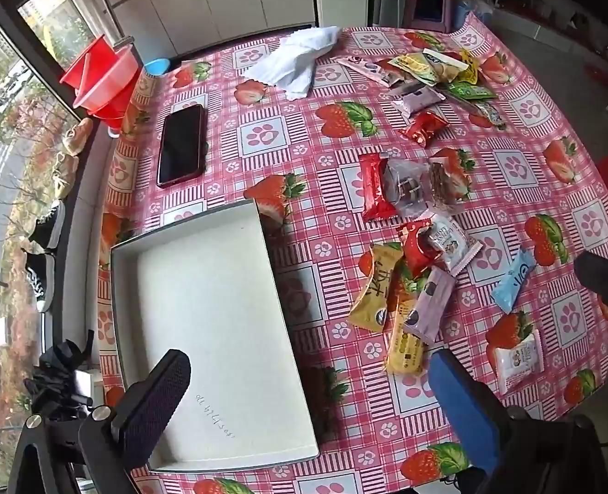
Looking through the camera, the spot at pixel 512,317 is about 10.8 inches away.
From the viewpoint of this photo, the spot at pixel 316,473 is 9.4 inches away.
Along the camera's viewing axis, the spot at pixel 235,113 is 16.7 inches out.
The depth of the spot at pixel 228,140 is 15.8 inches.
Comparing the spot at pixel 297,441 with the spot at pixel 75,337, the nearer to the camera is the spot at pixel 297,441.
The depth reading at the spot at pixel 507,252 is 11.9 inches.
